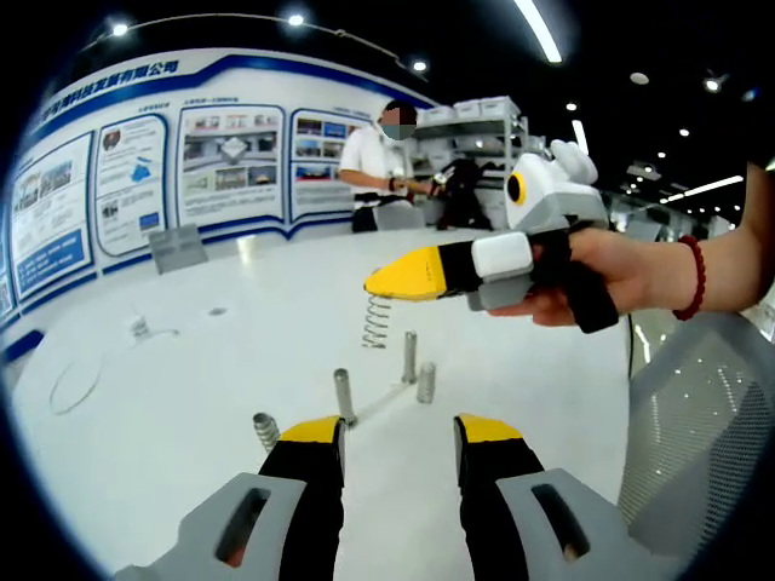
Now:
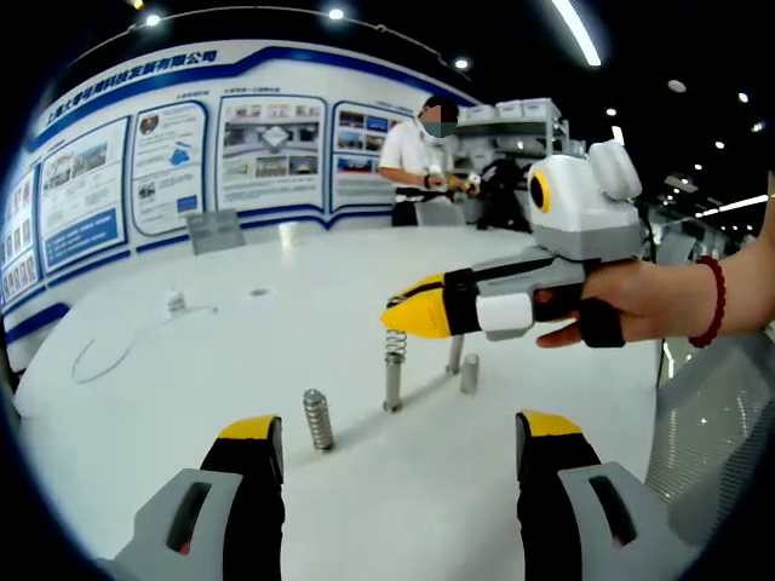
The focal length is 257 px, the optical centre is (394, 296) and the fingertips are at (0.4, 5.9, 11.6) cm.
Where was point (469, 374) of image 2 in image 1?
[426, 383]
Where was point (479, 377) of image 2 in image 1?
[436, 385]
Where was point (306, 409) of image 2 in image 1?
[258, 433]
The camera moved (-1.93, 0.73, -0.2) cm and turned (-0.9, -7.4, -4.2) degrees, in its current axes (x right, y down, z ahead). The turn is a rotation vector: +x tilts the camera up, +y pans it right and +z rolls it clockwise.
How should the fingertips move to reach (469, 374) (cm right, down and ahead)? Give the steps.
Same point in image 1: (426, 383)
Lens distortion: too large to triangulate
Depth by eye ≈ 24.4 cm
Right of the camera ≈ 7.6 cm
Down from the camera ≈ 7.9 cm
Offset = (right, down, depth) - fingertips = (7.6, 7.9, 24.4) - (0.4, 5.9, 11.6) = (7.2, 2.0, 12.8) cm
Would closing now pinch that exact spot? no
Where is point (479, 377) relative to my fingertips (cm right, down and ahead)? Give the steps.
Same point in image 1: (436, 385)
Lens distortion: too large to triangulate
Depth by eye ≈ 25.3 cm
Right of the camera ≈ 9.0 cm
Down from the camera ≈ 8.6 cm
Offset = (right, down, depth) - fingertips = (9.0, 8.6, 25.3) - (0.4, 5.9, 11.6) = (8.6, 2.7, 13.7) cm
Would closing now pinch that exact spot? no
